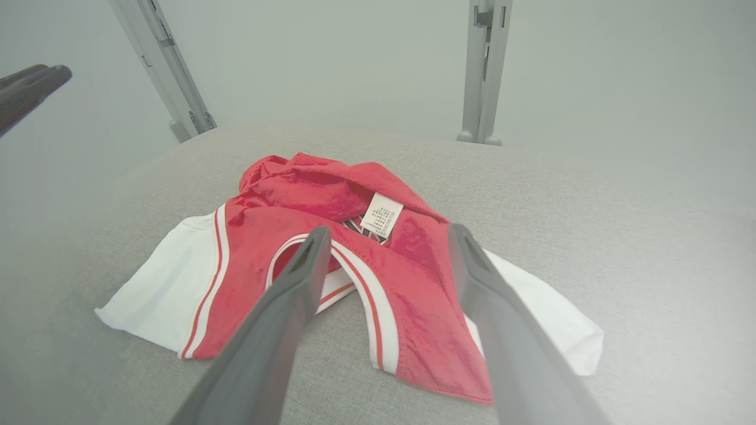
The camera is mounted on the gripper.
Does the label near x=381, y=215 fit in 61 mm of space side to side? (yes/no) yes
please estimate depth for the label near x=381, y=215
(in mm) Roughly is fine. 246
